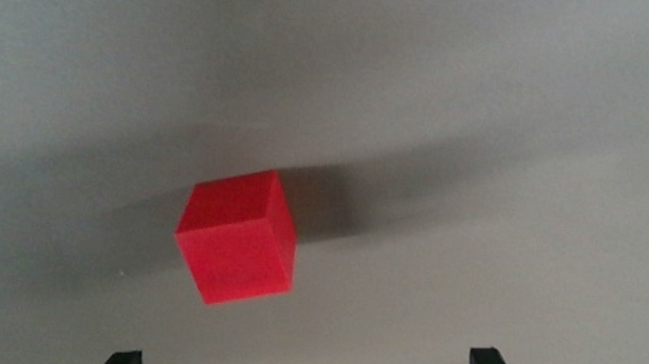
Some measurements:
move needed by the fingertips to reach the red cube at column 237, row 239, gripper frame
[mm]
26 millimeters to the left / 27 millimeters up / 35 millimeters forward
